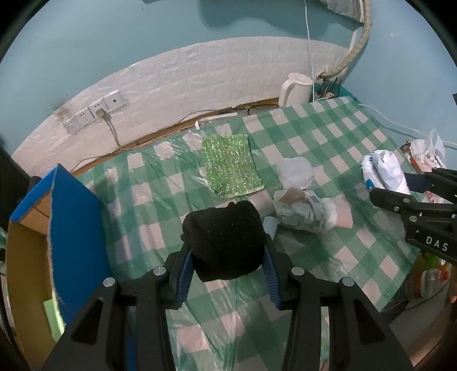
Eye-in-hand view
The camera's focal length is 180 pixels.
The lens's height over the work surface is 0.21 m.
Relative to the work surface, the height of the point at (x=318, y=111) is 0.02 m.
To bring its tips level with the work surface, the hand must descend 0.08 m.
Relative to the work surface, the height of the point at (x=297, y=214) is 0.03 m.
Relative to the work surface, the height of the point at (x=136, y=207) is 0.00 m.
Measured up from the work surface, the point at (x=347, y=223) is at 0.03 m.
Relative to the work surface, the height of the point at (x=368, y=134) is 0.03 m.
